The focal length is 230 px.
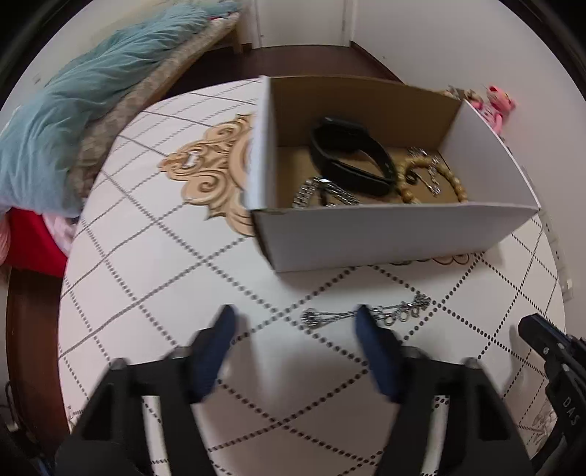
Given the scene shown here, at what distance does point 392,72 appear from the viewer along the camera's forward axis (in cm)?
102.8

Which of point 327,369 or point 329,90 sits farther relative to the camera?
point 329,90

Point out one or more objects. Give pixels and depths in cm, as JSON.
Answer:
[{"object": "box", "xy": [384, 234], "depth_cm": 9.6}]

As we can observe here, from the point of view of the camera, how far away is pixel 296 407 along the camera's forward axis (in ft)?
0.343

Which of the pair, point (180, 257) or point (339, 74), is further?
point (339, 74)

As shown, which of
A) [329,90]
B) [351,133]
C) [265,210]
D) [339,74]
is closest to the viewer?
[265,210]

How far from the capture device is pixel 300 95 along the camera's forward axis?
0.137 m

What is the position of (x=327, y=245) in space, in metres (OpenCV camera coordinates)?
(0.015, -0.001, 0.103)

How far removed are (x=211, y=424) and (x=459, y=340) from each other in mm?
170

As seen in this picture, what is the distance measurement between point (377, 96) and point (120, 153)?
29.6 cm

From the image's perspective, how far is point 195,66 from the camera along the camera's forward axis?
4.389ft

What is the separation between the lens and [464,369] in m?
0.060

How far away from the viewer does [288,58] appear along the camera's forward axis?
1.290 metres

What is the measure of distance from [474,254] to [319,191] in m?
0.137

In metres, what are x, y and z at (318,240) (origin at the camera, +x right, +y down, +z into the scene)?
(0.010, -0.004, 0.096)

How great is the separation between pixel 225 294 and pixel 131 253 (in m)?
0.092

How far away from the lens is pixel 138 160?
0.633 ft

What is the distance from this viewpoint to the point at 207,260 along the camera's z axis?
143mm
